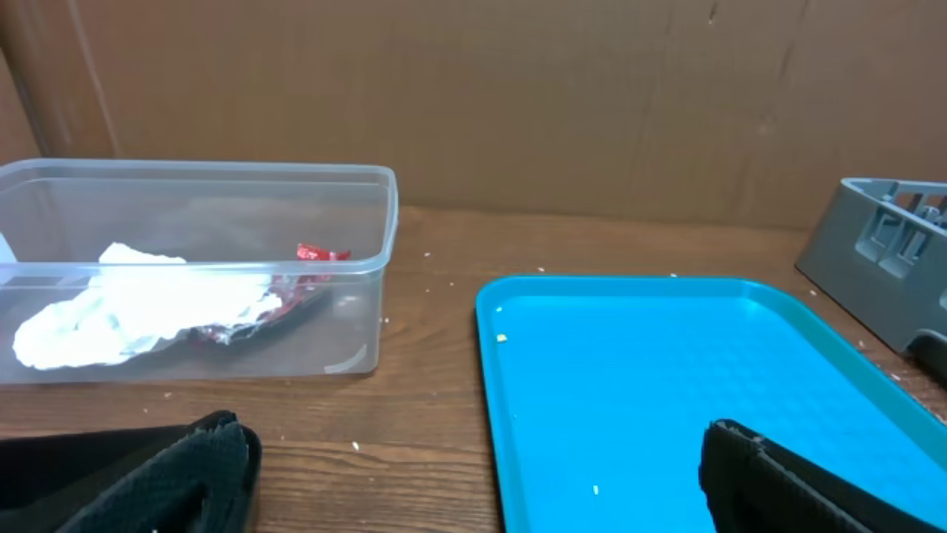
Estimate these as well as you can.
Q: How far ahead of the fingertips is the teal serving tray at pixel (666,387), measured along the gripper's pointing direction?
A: 207 mm more.
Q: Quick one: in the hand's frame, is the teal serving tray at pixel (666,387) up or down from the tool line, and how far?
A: Shift 160 mm down.
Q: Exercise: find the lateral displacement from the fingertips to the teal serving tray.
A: Close to 140 mm to the right.
